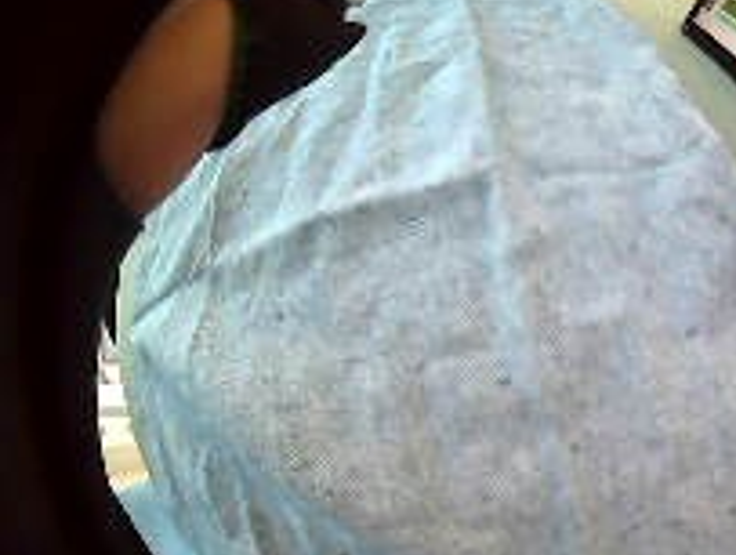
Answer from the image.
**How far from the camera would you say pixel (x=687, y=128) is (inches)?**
Roughly 2.8 inches.

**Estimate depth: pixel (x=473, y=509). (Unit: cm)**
Roughly 8.4 centimetres.

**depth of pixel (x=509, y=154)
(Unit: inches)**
Roughly 4.7 inches.

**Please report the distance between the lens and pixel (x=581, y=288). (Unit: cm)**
Roughly 8.9 centimetres.

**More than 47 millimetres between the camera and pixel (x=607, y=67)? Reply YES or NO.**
YES.

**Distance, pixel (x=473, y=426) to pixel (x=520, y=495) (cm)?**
Roughly 3.2 centimetres.

